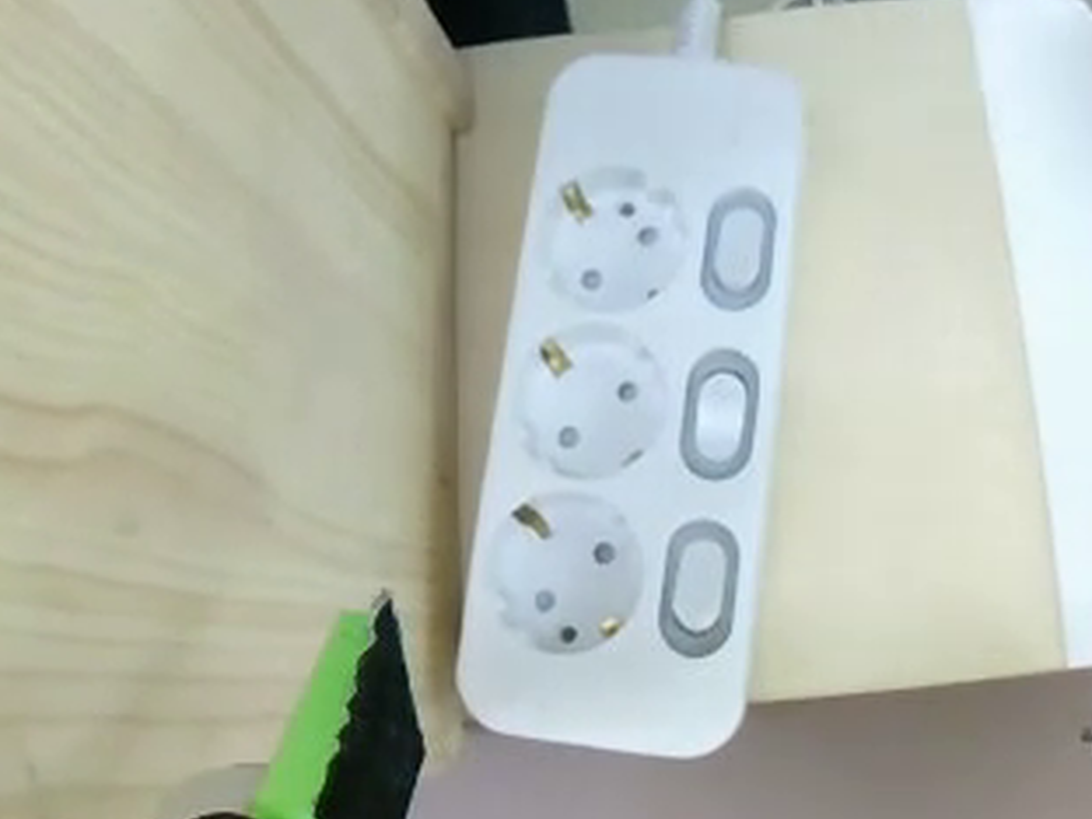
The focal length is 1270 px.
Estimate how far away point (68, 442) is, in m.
0.154
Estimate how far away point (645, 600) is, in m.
0.293
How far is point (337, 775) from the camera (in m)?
0.107
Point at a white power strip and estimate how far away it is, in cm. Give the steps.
Position in the image: (628, 460)
Endpoints: (595, 743), (675, 62)
Size in the image = sqrt((675 - 595)^2 + (743 - 62)^2) = 686 px
True size: about 17.4 cm
Distance = focal length * true size / size in the image = 1270 * 17.4 / 686 = 32.2 cm
